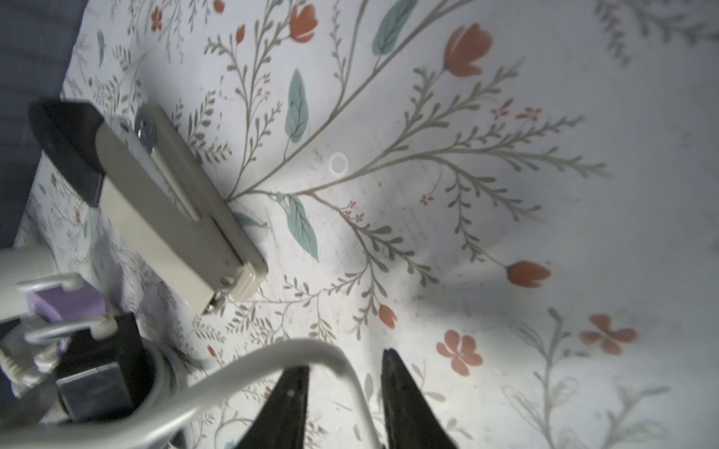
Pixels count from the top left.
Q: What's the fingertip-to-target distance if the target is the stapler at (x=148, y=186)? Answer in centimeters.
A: Approx. 14 centimeters
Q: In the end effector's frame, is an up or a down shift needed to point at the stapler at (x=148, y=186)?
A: Up
